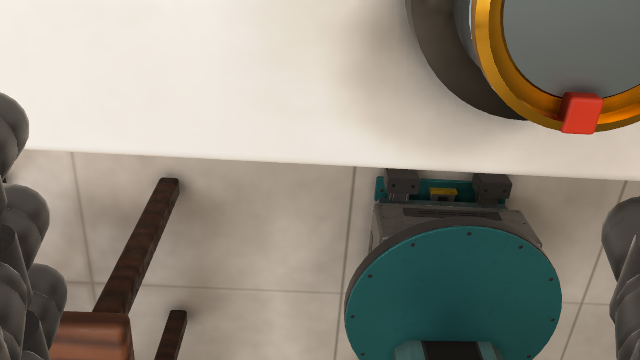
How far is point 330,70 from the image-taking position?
13.01 inches

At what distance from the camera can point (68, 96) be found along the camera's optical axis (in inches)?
13.21

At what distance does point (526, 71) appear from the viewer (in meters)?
0.26

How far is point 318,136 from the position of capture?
35.0 centimetres

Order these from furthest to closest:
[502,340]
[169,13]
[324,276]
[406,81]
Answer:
[324,276]
[502,340]
[406,81]
[169,13]

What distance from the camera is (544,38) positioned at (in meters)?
0.25

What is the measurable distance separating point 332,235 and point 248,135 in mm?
990

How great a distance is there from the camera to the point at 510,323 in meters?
1.13

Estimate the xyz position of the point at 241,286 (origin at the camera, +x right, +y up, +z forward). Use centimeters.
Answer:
(-19.5, -26.5, 139.1)

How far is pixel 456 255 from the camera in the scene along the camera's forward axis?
3.445 feet

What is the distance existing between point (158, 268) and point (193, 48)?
112.5cm

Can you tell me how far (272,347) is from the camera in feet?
4.88

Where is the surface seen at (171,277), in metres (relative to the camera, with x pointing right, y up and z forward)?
(-0.365, -0.240, 1.375)

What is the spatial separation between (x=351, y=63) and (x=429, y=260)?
0.78 meters

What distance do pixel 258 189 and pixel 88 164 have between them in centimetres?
37.5

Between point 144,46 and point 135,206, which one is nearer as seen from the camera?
point 144,46

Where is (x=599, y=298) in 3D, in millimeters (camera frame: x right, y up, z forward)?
(713, -302, 1426)

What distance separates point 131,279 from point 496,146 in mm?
732

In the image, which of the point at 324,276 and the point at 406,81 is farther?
the point at 324,276

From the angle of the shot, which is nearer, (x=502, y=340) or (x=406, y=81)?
(x=406, y=81)

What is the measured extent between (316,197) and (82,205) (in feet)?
1.75

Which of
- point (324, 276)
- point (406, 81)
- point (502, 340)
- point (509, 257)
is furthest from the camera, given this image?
point (324, 276)

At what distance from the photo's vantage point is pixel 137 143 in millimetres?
351
